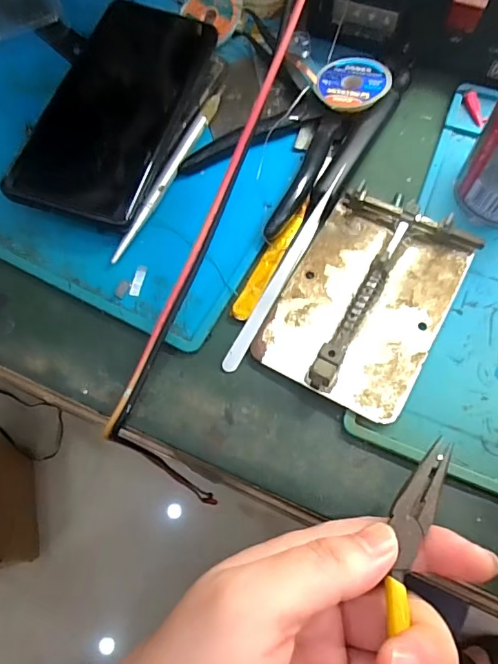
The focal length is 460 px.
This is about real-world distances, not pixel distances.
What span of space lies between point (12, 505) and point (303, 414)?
73.9 centimetres

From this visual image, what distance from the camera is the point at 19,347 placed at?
24.0cm

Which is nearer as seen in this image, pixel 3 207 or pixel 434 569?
pixel 434 569

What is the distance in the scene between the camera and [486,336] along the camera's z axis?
239mm

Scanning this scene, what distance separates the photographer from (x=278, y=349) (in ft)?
0.779

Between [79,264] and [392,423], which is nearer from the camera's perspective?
[392,423]

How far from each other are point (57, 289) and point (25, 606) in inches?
34.27

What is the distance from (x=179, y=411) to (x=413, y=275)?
142mm

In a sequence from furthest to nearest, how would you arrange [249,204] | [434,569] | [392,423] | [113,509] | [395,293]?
[113,509] → [249,204] → [395,293] → [392,423] → [434,569]

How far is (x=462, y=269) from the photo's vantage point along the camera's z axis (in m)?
0.248

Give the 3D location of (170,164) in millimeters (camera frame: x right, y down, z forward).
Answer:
(-47, -101, 280)

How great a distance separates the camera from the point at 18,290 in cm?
25.6

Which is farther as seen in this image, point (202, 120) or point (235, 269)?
point (202, 120)

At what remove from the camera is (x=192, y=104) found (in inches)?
11.71

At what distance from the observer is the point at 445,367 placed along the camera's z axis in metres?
0.232

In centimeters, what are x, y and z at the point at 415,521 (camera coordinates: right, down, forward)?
(6.5, 7.4, 18.0)

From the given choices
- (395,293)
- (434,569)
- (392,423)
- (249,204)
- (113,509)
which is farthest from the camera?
(113,509)

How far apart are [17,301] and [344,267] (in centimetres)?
18.0

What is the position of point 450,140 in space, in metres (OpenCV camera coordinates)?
(0.126, -0.120, 0.290)

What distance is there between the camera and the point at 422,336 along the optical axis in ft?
0.769

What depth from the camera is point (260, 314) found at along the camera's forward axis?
0.244 metres

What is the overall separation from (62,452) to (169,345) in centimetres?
82.1

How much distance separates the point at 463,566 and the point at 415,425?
64 mm
